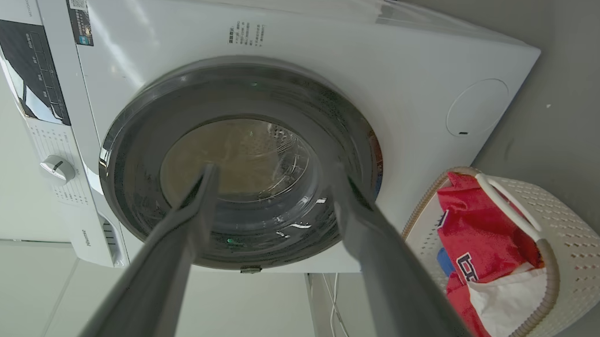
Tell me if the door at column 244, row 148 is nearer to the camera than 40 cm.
no

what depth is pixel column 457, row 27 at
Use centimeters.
I'd estimate 51.0 cm.

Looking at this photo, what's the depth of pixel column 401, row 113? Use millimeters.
495 mm, roughly.

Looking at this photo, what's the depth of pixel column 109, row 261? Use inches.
Roughly 23.8 in.

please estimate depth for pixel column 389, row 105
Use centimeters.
It's about 47.9 cm away.

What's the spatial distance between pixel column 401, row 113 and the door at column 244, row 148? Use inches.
approx 11.1 in

